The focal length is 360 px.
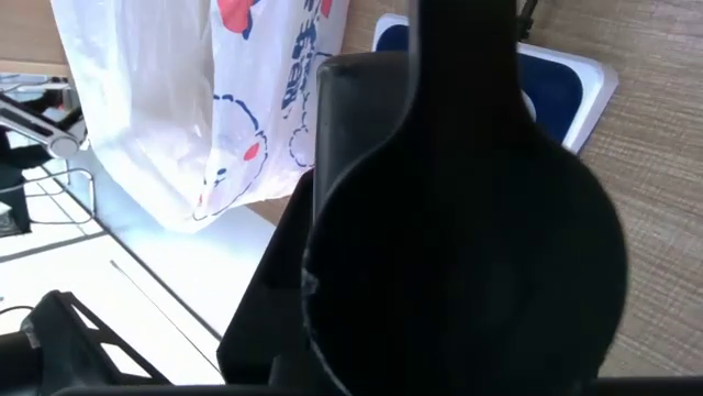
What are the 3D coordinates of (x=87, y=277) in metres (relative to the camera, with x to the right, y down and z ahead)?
(-1.536, 0.472, 2.076)

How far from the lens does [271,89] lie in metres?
0.203

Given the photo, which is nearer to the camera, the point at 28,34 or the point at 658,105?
the point at 658,105

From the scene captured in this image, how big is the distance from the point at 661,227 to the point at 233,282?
1604mm

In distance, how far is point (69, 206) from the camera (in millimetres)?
2414

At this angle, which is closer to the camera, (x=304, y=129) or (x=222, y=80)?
(x=222, y=80)

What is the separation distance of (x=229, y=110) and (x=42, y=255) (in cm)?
262.4

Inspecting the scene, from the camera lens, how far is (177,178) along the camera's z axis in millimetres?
298

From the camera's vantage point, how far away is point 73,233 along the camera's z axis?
2282 millimetres

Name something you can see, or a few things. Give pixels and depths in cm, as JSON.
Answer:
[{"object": "shopping bag", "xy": [220, 110], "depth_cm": 18.4}]

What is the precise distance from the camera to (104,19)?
0.251 metres

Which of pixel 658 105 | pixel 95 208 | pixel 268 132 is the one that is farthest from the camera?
pixel 95 208

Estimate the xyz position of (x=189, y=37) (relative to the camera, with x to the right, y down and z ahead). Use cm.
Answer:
(-13.7, -13.5, 30.4)

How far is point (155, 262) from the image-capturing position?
199.8cm

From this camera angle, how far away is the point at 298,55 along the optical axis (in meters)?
0.208

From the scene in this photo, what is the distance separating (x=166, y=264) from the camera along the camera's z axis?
192.1 cm

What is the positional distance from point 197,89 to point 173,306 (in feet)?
6.566

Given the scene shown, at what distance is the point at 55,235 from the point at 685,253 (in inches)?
113.64
